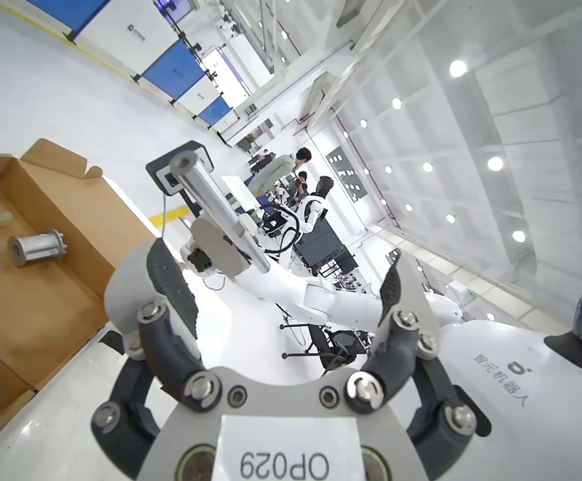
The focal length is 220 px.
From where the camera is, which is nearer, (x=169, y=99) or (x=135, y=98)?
(x=135, y=98)

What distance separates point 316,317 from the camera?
50.9cm

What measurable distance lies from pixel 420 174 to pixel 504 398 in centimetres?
549.7

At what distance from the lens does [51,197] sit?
13.94 inches

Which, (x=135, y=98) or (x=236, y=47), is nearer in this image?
(x=135, y=98)

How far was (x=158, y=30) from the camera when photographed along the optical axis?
3.045 m

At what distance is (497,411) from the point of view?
0.223 meters

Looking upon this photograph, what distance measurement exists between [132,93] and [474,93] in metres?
4.877

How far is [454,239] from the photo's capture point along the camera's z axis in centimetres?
491.4

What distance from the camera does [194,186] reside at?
0.098 meters

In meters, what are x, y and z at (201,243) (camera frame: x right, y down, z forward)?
(-0.070, -0.003, 0.187)

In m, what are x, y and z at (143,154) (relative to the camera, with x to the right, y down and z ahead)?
(-1.554, -1.024, 2.367)

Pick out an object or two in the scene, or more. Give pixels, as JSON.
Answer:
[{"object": "short ribbed aluminium spool", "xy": [37, 246]}]

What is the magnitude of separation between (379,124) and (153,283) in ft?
19.606

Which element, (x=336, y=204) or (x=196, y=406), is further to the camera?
(x=336, y=204)

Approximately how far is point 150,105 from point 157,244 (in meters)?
4.698

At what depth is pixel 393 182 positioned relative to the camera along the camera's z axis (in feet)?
19.137

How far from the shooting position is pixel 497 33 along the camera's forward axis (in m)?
1.945
